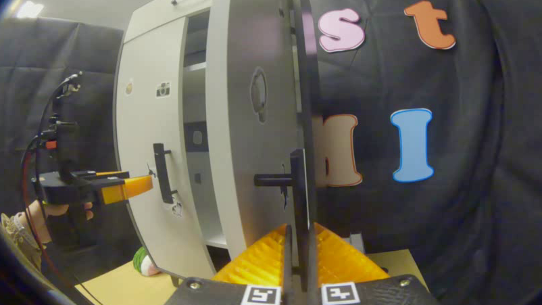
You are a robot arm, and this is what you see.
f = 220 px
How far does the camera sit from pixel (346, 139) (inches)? I'd estimate 25.1in.
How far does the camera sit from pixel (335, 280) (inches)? I'd estimate 3.1in.
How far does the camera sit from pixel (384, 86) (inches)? I'd estimate 22.2in.
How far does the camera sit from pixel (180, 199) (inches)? I'd estimate 14.4in.
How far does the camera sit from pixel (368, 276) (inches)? I'd estimate 3.1in.
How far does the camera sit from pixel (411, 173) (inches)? I'd estimate 22.2in.
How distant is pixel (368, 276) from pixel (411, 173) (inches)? It's about 24.4in.
